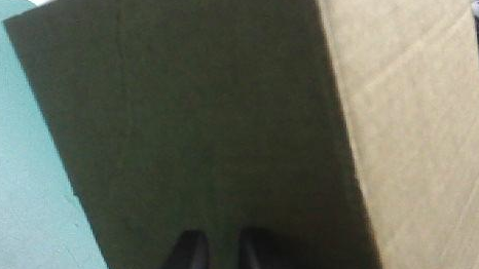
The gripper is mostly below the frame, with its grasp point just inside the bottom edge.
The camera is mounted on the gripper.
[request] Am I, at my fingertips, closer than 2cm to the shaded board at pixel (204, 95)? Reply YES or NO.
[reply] NO.
